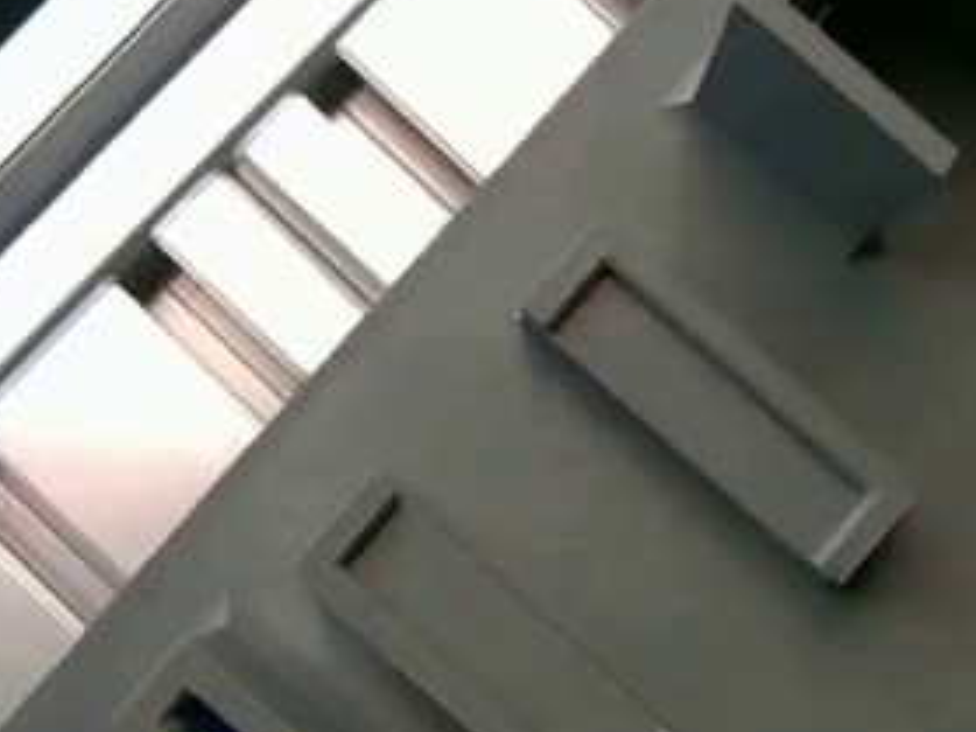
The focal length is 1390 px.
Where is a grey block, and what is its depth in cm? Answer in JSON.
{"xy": [676, 362], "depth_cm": 19.2}
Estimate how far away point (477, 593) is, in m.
0.190
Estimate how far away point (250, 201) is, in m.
0.210
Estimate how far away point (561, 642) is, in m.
0.191
